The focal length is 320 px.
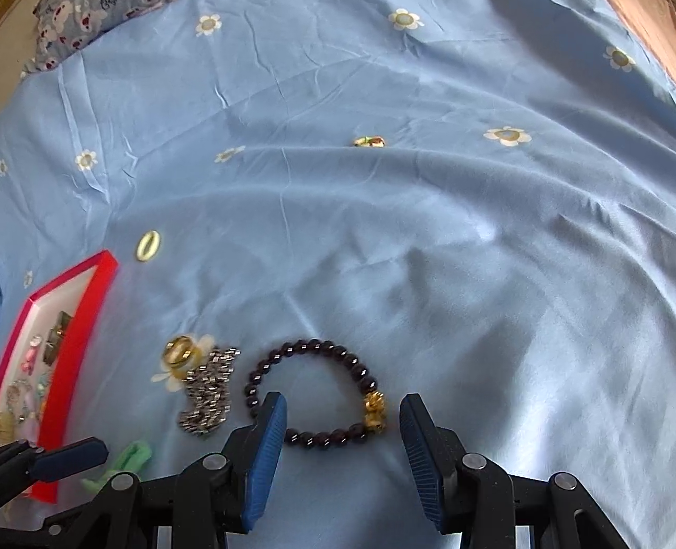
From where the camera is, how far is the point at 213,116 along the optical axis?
44.2cm

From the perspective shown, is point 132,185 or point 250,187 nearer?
point 250,187

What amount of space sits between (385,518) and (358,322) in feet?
0.314

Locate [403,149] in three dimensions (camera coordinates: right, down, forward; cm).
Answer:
(5.2, -10.2, 24.3)

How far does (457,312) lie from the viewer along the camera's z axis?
0.145 meters

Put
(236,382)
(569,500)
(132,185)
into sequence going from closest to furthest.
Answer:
(569,500)
(236,382)
(132,185)

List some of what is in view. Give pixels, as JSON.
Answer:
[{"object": "dark bead bracelet", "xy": [317, 392]}]

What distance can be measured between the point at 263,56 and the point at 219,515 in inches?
21.63

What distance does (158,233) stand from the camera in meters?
0.322

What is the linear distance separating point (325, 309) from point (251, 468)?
111mm

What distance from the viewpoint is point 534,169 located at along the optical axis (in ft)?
0.667

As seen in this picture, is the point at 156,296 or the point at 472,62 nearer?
the point at 156,296

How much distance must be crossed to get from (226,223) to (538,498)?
285 mm

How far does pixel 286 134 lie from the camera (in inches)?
14.73

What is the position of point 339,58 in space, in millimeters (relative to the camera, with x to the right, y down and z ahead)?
(1, -323, 400)

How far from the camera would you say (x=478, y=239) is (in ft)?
0.587

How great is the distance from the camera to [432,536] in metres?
0.077

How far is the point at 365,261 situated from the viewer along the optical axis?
0.191 metres
